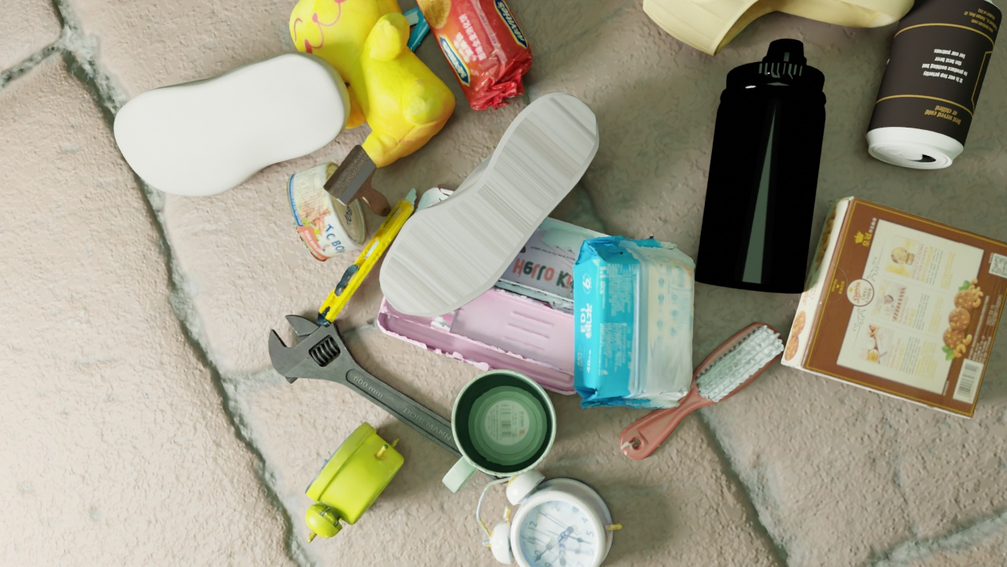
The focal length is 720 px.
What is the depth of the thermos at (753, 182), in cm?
60.0
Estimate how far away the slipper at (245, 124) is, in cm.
69.6
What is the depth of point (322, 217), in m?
0.650
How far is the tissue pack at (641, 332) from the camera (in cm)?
60.5
